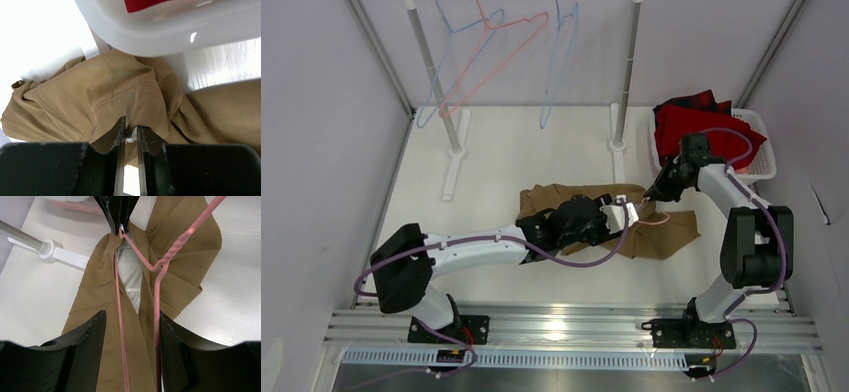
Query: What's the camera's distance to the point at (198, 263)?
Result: 10.8 in
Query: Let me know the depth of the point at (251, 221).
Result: 10.7 in
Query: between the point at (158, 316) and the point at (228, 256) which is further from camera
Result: The point at (228, 256)
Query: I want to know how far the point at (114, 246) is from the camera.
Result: 11.7 in
